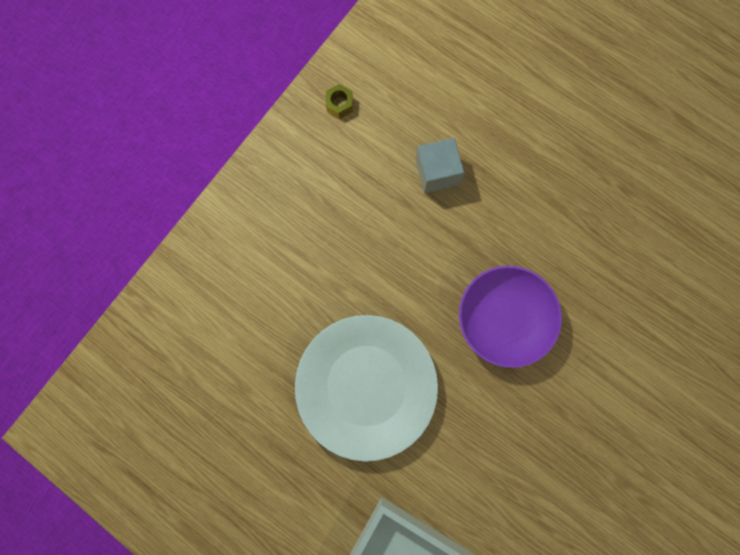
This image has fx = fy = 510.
Query: Taking 2 m as the threshold, is the block near <439, 165> beyond it from the camera?
Result: No
Query: Less than 1 m between the lens and the bowl near <510, 316>?
Result: Yes
Query: Please verify whether the lens is less than 0.47 m from the nut near <335, 94>.
Result: No
Query: how far between the plate near <365, 388> and the block near <439, 165>
Result: 0.316 m
Query: Distance of the plate near <365, 388> from the lens?
Result: 0.684 m
Query: What is the distance between the camera and the point at <272, 94>?
Result: 1.471 m
Query: Find the distance between the point at <380, 404> and the camera.
Result: 0.680 m
